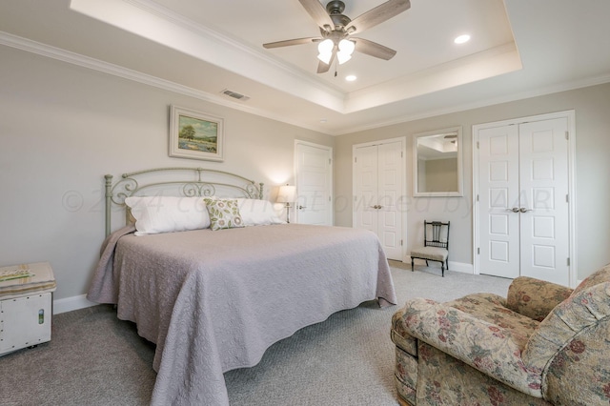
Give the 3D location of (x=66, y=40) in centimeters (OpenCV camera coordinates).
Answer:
(-215, -146, 238)

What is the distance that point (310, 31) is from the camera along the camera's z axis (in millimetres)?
2783

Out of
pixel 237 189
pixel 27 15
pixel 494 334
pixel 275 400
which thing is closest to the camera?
pixel 494 334

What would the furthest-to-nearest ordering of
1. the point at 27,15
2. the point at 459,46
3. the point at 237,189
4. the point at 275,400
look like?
the point at 237,189
the point at 459,46
the point at 27,15
the point at 275,400

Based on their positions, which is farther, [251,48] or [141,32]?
[251,48]

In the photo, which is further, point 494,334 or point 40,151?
point 40,151

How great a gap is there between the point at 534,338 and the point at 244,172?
3705 mm

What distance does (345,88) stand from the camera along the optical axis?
418 centimetres

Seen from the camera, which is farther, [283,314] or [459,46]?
[459,46]

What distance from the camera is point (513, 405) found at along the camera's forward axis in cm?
102

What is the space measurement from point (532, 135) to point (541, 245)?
1454 mm

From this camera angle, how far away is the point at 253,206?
344 cm

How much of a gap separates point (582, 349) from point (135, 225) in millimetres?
3045

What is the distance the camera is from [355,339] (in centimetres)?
205

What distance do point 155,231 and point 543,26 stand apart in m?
3.84

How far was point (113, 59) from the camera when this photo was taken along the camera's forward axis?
270 centimetres

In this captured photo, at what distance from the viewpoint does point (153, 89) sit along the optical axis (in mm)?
3137

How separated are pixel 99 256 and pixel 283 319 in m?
2.23

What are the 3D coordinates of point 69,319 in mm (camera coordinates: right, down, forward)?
(-2119, 1049, 2373)

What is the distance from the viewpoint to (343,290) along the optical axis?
2.24 meters

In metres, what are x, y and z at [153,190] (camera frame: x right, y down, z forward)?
(-1.79, -0.15, 3.13)

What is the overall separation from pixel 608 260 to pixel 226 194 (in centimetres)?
480

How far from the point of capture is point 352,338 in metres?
2.07
